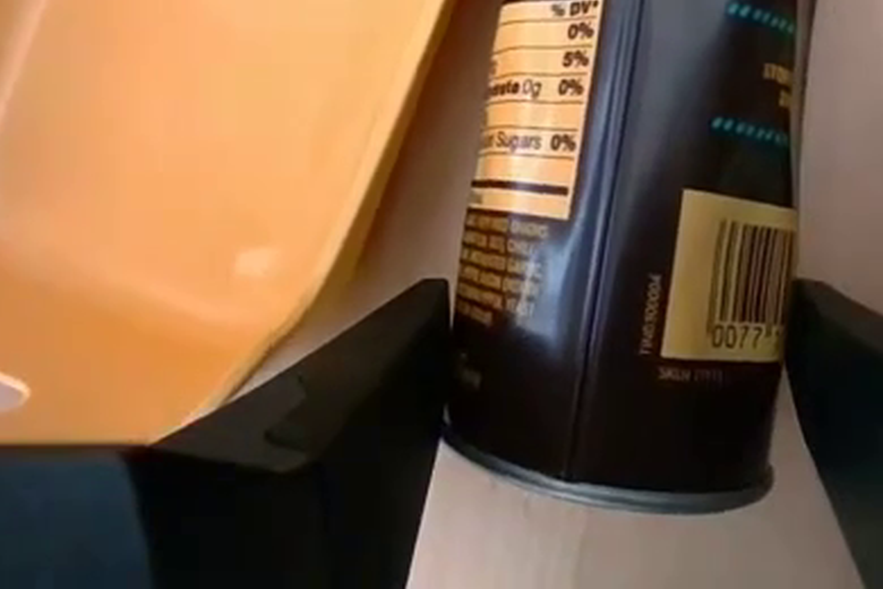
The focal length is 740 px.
Drag the shallow orange plastic tray at <118, 69> horizontally toward the nearest side edge of the frame. Which of its sides is at the front, right or left? -> left
If you stood in front of the camera, facing it, which way, left or right, would you turn your head to look straight at the shallow orange plastic tray at <118, 69>? -> right
